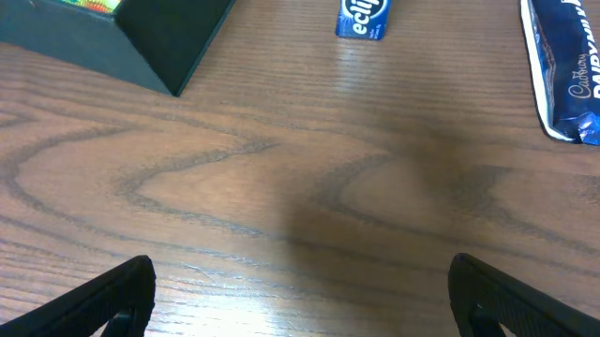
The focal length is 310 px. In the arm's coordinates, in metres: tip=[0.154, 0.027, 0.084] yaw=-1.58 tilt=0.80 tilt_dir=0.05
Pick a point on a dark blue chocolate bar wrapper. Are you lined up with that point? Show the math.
Dark blue chocolate bar wrapper: pixel (557, 29)
Where the gripper would land if it went straight down: (306, 281)
Error right in the picture: about 0.178 m
Error up in the picture: about 0.169 m
Picture right, in the arm's axes = (cos(yaw), sin(yaw)) = (cos(-1.58), sin(-1.58)) = (-0.009, -1.000)
Picture up, in the arm's axes = (-sin(yaw), cos(yaw)) = (1.000, -0.009)
Move = error right * picture right + error up * picture up = 0.178 * (-0.009, -1.000) + 0.169 * (1.000, -0.009) = (0.167, -0.180) m
Goal = tip + move = (0.154, 0.027) + (0.167, -0.180) = (0.321, -0.153) m
Distance to move = sqrt(0.167^2 + (-0.180)^2) = 0.246 m
Lined up (within 0.02 m)? 0.246 >= 0.02, so no
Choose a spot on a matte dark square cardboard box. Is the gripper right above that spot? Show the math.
Matte dark square cardboard box: pixel (142, 43)
Where the gripper would land if it went straight down: (306, 281)
Error right in the picture: about -0.098 m
Error up in the picture: about 0.135 m
Picture right, in the arm's axes = (cos(yaw), sin(yaw)) = (cos(-1.58), sin(-1.58)) = (-0.009, -1.000)
Picture up, in the arm's axes = (-sin(yaw), cos(yaw)) = (1.000, -0.009)
Move = error right * picture right + error up * picture up = -0.098 * (-0.009, -1.000) + 0.135 * (1.000, -0.009) = (0.136, 0.097) m
Goal = tip + move = (0.154, 0.027) + (0.136, 0.097) = (0.290, 0.124) m
Distance to move = sqrt(0.136^2 + 0.097^2) = 0.167 m
Lined up (within 0.02 m)? 0.167 >= 0.02, so no
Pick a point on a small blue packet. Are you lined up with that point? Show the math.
Small blue packet: pixel (363, 15)
Where the gripper would land if it went straight down: (306, 281)
Error right in the picture: about 0.043 m
Error up in the picture: about 0.184 m
Picture right, in the arm's axes = (cos(yaw), sin(yaw)) = (cos(-1.58), sin(-1.58)) = (-0.009, -1.000)
Picture up, in the arm's axes = (-sin(yaw), cos(yaw)) = (1.000, -0.009)
Move = error right * picture right + error up * picture up = 0.043 * (-0.009, -1.000) + 0.184 * (1.000, -0.009) = (0.184, -0.045) m
Goal = tip + move = (0.154, 0.027) + (0.184, -0.045) = (0.338, -0.018) m
Distance to move = sqrt(0.184^2 + (-0.045)^2) = 0.189 m
Lined up (within 0.02 m)? 0.189 >= 0.02, so no
